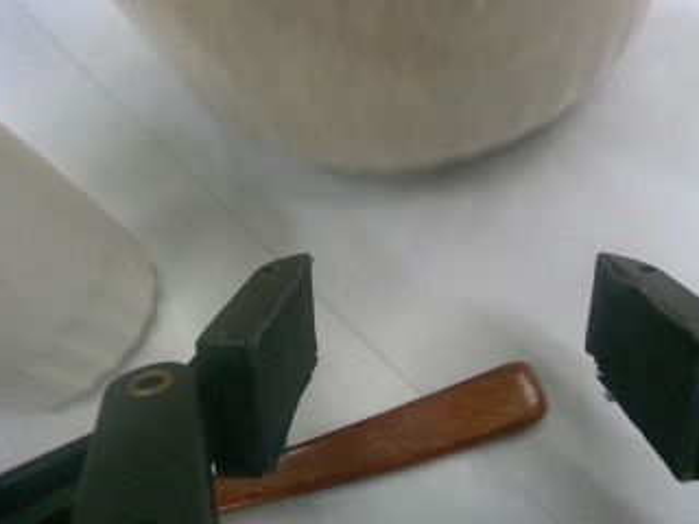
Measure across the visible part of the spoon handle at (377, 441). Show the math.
True size: about 1.3 cm
Endpoints: (369, 419), (389, 470)
Size in pixels = sqrt((389 - 369)^2 + (470 - 419)^2) = 55 px
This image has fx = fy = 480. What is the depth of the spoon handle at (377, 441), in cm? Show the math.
Depth = focal length * true size / size in pixels = 480 * 1.3 / 55 = 11.3 cm
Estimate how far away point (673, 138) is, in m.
0.155
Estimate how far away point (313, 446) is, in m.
0.119
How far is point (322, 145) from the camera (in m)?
0.136
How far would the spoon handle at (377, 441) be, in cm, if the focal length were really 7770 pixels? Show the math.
Depth = focal length * true size / size in pixels = 7770 * 1.3 / 55 = 183.7 cm
